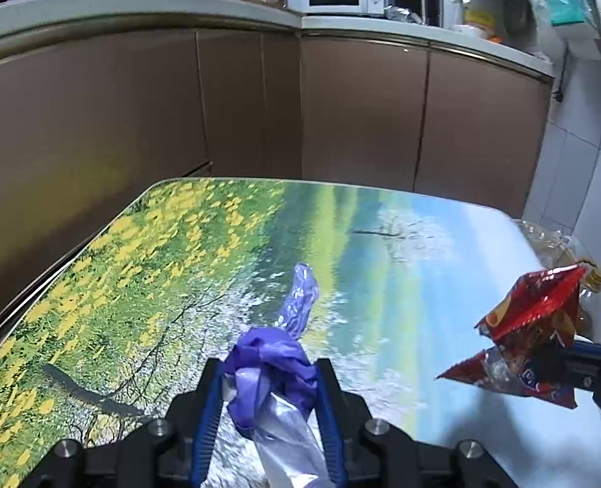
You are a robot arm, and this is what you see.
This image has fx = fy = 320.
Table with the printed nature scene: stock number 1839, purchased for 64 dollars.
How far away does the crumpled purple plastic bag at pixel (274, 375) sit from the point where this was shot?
104 mm
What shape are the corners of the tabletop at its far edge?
The far corners of the tabletop are rounded.
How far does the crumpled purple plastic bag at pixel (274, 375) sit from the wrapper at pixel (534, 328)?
133 mm
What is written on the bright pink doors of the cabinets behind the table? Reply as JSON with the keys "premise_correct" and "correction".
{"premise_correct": false, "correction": "The cabinet doors are brown, not bright pink."}
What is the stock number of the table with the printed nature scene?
1839
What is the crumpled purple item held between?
The two black gripper jaws
